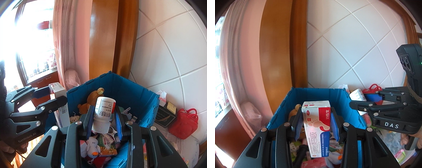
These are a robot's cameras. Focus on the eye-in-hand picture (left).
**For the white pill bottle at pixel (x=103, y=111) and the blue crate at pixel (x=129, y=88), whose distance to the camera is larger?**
blue crate

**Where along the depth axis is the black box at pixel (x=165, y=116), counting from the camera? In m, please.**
0.466

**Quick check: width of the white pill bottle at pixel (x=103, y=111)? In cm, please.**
2.5

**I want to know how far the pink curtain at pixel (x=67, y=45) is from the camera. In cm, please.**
104.4

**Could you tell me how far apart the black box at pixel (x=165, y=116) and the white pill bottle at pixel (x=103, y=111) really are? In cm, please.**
65.8

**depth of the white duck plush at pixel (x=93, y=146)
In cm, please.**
27.9

